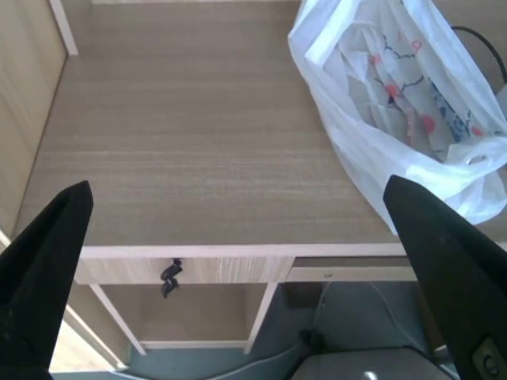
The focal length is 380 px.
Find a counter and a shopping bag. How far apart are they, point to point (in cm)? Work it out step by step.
Counter: at (177, 143), depth ≈ 47.7 cm
Shopping bag: at (411, 97), depth ≈ 49.6 cm
Gap in the image plane ≈ 31.0 cm
Depth gap = 49.6 - 47.7 = 1.9 cm
Total distance = sqrt(gap in the image plane^2 + depth gap^2) = sqrt(31.0^2 + 1.9^2) = 31.1 cm
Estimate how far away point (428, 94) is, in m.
0.485
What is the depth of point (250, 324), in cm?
82.8
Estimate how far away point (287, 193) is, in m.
0.437
